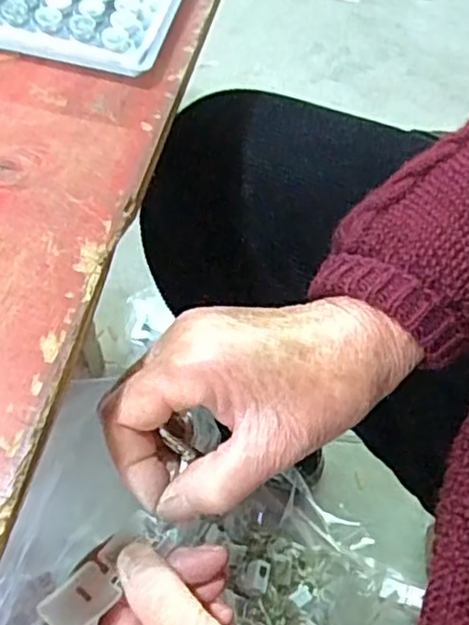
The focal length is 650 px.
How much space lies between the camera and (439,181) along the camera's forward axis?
30.3 cm

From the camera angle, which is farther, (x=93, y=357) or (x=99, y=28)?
(x=93, y=357)

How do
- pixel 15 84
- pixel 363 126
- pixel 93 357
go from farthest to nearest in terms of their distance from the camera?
pixel 93 357 → pixel 363 126 → pixel 15 84

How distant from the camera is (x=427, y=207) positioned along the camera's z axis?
0.959 feet

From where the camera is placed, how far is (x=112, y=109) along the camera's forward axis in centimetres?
28.2

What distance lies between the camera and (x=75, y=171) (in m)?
0.26

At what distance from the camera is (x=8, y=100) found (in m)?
0.28

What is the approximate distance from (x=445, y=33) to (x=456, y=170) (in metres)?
1.02

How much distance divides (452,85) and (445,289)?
0.97 meters

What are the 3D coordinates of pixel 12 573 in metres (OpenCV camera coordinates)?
(-0.201, 0.236, 0.577)

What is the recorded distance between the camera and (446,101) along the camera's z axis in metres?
1.10

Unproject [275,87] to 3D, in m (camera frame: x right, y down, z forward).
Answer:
(0.069, -0.379, 1.115)

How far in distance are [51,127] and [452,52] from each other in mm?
1064

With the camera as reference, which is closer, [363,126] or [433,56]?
[363,126]

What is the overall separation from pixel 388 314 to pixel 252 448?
7.8cm

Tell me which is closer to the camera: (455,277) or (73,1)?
(455,277)

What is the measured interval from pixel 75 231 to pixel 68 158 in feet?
0.12

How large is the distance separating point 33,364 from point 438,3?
4.084ft

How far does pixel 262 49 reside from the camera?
3.730ft

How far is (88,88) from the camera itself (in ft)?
0.94

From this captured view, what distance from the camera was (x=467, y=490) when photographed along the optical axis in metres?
0.28

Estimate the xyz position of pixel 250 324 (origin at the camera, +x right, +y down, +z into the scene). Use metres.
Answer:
(0.006, 0.005, 0.260)

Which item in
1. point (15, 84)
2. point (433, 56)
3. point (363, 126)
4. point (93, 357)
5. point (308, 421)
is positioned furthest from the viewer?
point (433, 56)
